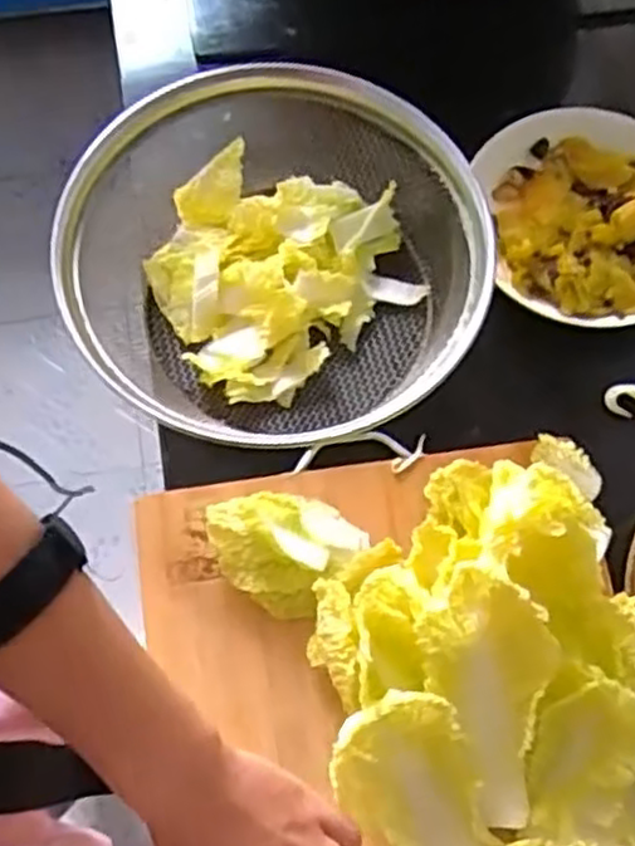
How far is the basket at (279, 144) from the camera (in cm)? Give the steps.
Edges: (50, 255), (494, 255)
True size ≈ 30.0 cm
Size in pixels = 494 - 50 = 444 px
Focal length ≈ 850 px
Depth = focal length × true size / size in pixels = 850 × 30.0 / 444 = 57.4 cm
